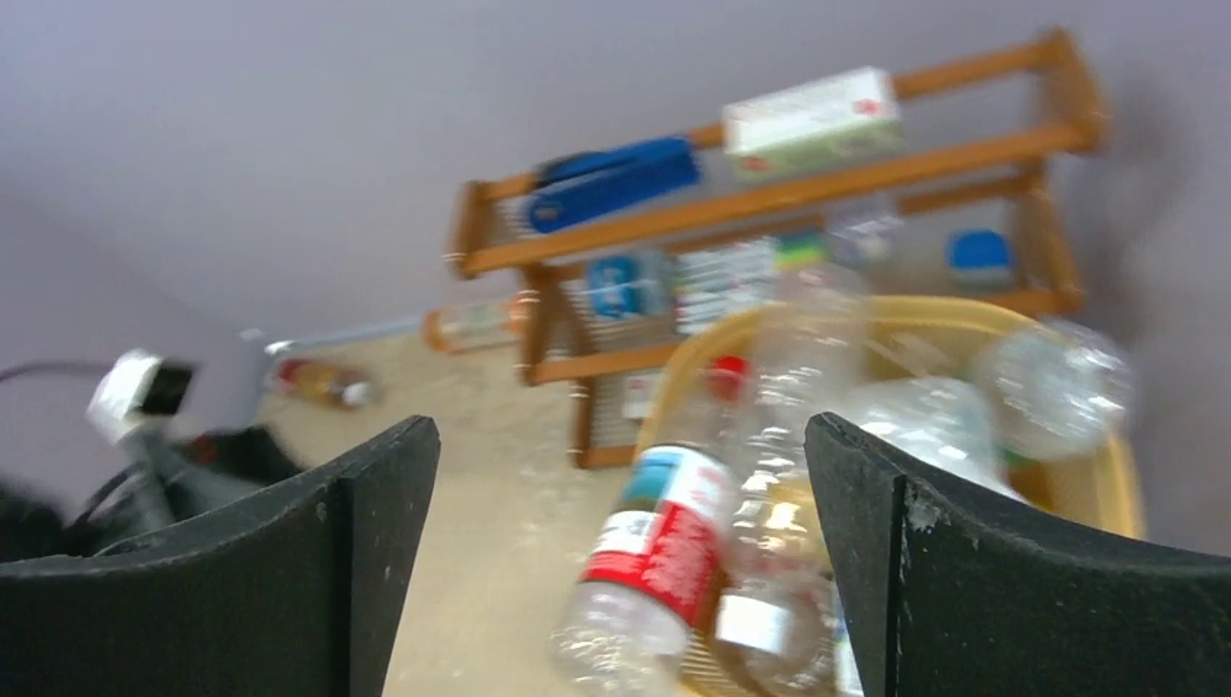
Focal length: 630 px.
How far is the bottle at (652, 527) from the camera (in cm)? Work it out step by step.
True size ≈ 5.7 cm
Opposite edges: (612, 514), (719, 550)
Size in pixels = sqrt((719 - 612)^2 + (550 - 514)^2) = 113 px
Distance = focal length * true size / size in pixels = 630 * 5.7 / 113 = 31.8 cm
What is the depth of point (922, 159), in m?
0.43
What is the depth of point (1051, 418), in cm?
28.1
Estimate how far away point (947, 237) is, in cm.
54.6
